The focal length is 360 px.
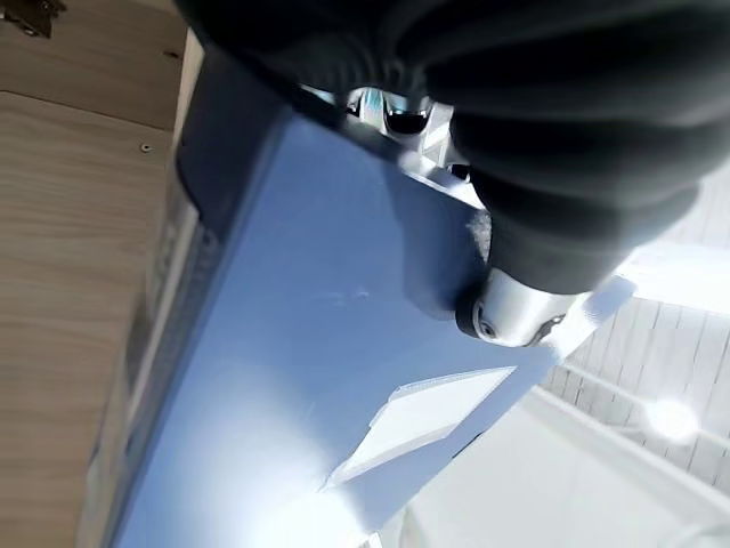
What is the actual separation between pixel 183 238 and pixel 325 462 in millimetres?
101

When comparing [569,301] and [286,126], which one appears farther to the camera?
[569,301]

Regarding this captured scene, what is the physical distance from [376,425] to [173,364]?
0.078 m

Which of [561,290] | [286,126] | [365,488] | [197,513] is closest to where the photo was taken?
[286,126]

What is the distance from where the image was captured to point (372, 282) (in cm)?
8.7

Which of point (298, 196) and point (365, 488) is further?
point (365, 488)

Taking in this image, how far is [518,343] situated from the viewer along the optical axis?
0.328 feet

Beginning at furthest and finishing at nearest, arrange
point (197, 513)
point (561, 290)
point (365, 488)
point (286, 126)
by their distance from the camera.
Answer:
1. point (365, 488)
2. point (197, 513)
3. point (561, 290)
4. point (286, 126)

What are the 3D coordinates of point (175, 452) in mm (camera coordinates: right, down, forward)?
(-53, 43, 97)

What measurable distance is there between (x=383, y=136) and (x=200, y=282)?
49 millimetres

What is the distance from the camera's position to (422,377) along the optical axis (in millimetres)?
128

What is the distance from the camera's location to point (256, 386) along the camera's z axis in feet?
0.324

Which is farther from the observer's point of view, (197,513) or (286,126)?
(197,513)

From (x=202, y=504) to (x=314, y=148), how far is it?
11.5 centimetres

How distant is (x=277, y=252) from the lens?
74 mm

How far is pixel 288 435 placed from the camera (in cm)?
11.6

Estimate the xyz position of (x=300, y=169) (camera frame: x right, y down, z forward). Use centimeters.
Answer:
(-1.3, -2.2, 6.3)

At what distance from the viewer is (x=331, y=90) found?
0.068m

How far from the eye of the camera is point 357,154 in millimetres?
65

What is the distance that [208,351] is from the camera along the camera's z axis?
8.7 cm

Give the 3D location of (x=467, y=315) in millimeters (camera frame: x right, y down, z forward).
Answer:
(28, 6, 104)

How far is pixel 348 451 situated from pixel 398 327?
67 millimetres

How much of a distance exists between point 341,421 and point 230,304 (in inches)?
2.50
